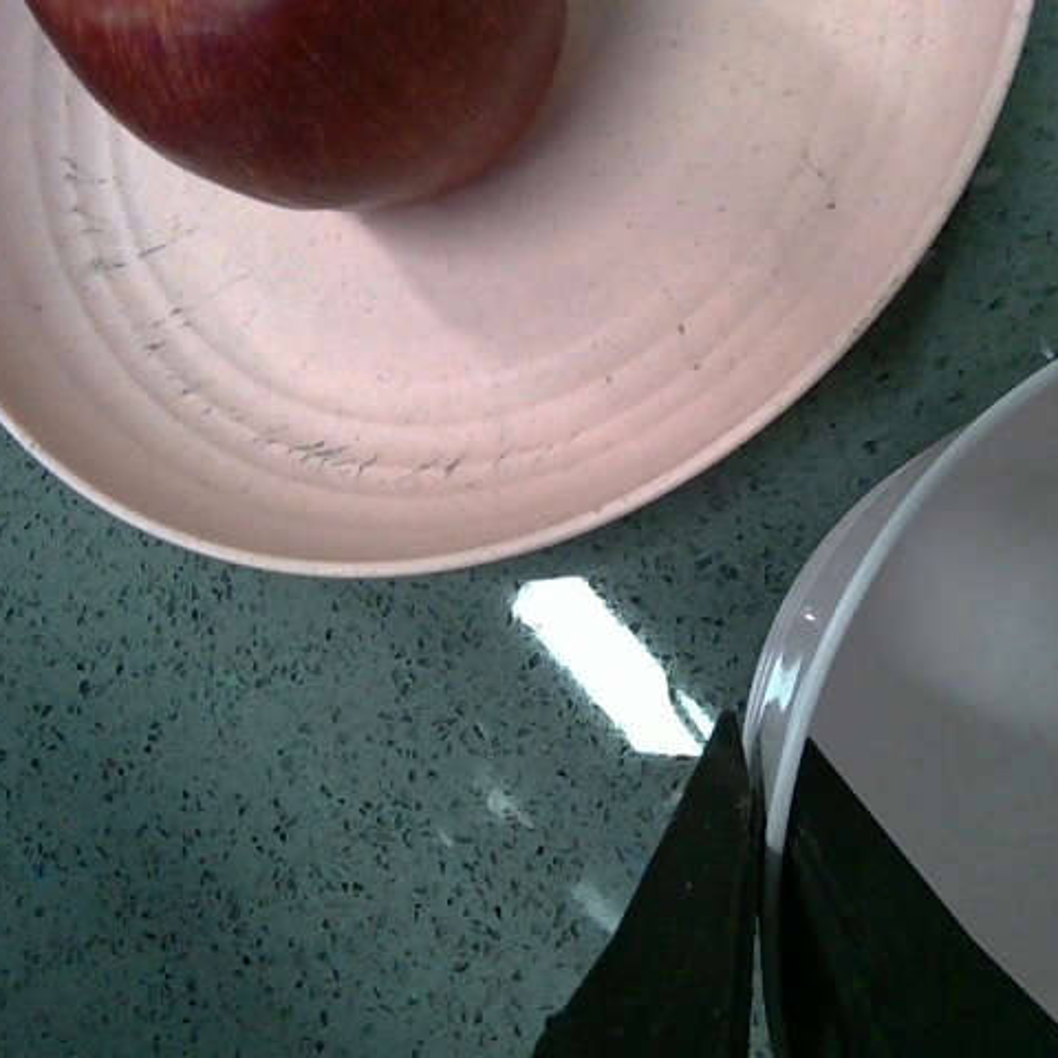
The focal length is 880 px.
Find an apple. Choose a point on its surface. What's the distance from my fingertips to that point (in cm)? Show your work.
Where the fingertips would meet: at (729, 737), depth ≈ 10.0 cm
Apple: at (309, 104), depth ≈ 12.0 cm
Forward = object depth - fingertip depth = 12.0 - 10.0 = 2.0 cm
Right of the fingertips ≈ -5.6 cm
Down from the fingertips ≈ -8.2 cm
Total distance = √(forward² + right² + down²) = √(2.0² + (-5.6)² + (-8.2)²) = 10.1 cm
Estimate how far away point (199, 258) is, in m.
0.193
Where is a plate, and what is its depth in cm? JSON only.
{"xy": [450, 384], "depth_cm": 17.8}
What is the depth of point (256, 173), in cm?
13.1
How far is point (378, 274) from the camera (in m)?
0.183
